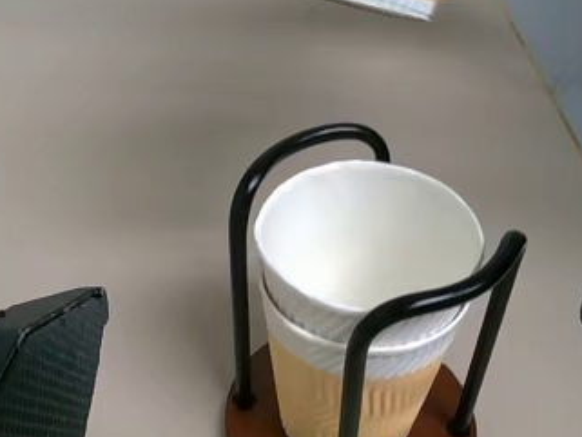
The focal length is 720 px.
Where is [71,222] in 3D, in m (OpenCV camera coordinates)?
(-0.120, 0.002, 0.387)

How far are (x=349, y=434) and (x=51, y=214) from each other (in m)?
0.24

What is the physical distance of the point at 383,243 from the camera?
0.849ft

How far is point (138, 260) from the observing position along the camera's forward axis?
366 mm

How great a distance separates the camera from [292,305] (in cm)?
21.4

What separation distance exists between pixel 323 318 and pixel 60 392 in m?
0.13

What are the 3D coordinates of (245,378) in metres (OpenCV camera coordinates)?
(-0.018, 0.063, 0.279)

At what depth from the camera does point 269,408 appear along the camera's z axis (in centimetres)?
28.7

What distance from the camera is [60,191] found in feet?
1.33

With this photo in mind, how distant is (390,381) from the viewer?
0.22 m

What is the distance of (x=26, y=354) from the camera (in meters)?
0.07

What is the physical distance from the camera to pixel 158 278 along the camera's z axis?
356 mm

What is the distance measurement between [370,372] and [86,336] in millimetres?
135

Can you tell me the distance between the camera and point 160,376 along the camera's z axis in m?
0.31

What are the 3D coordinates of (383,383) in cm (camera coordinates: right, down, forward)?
(2.9, 5.2, 22.2)

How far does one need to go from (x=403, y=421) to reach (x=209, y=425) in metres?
0.09
